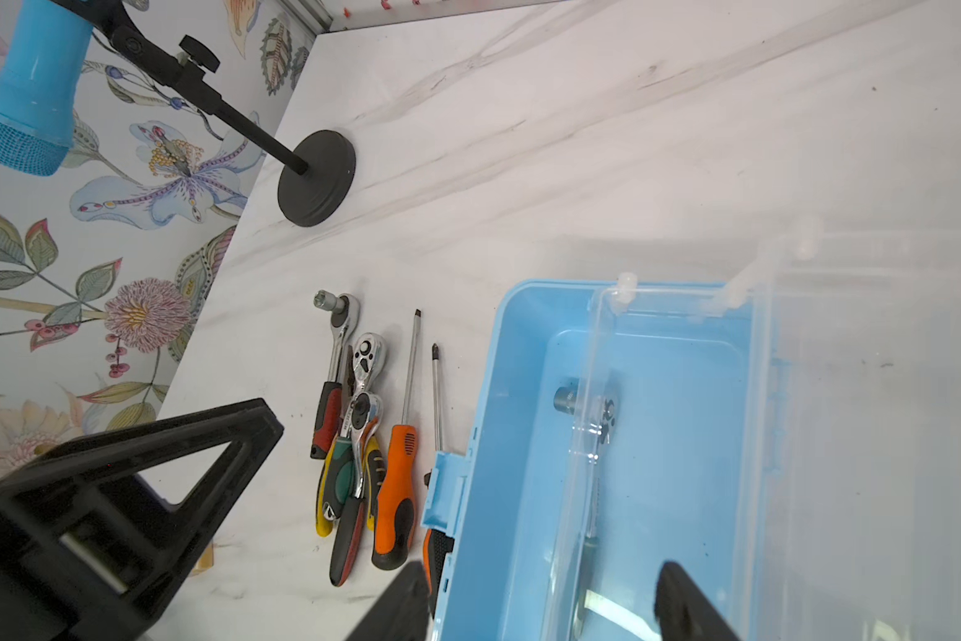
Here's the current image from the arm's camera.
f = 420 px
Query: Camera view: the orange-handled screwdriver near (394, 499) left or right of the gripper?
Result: left
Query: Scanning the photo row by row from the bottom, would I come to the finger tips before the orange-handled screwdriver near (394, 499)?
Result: yes
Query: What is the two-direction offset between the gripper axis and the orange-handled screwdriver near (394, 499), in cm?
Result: left 10.7 cm, down 15.1 cm
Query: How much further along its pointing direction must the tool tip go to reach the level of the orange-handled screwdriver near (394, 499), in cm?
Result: approx. 17.8 cm
